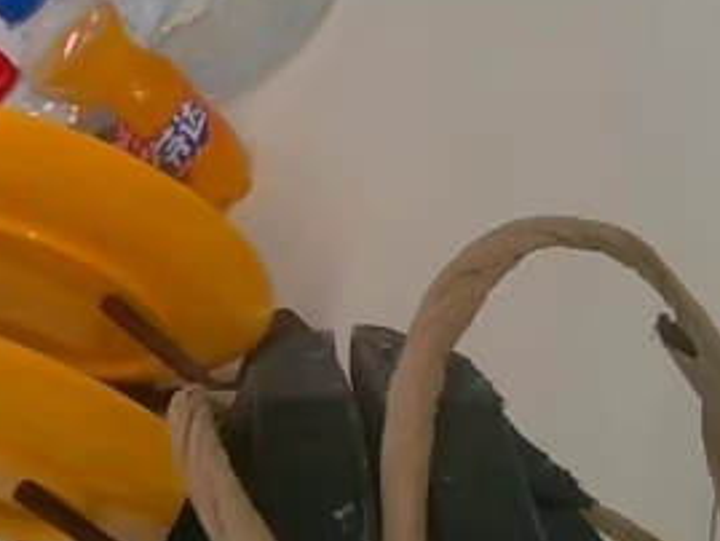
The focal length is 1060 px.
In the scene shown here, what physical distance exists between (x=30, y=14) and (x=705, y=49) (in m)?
0.27

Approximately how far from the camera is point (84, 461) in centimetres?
30.4

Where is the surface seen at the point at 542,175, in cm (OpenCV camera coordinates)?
(6.8, -3.6, 40.7)

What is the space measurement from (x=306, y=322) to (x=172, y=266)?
101mm

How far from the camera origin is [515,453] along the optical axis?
0.227ft

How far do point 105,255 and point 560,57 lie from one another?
216mm

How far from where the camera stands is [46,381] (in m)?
0.28

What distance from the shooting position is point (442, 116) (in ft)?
1.54

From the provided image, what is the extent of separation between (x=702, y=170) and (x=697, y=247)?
3.3 cm

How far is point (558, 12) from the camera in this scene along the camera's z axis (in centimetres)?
46.7

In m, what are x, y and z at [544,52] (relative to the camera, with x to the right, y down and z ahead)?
(0.077, -0.092, 0.454)

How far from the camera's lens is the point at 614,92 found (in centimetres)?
41.4

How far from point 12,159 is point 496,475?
0.27 m

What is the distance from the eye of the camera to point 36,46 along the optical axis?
445mm

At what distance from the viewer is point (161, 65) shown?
484 millimetres

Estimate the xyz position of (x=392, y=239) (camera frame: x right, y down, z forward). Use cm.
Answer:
(1.2, -1.2, 43.5)

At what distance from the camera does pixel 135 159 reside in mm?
319
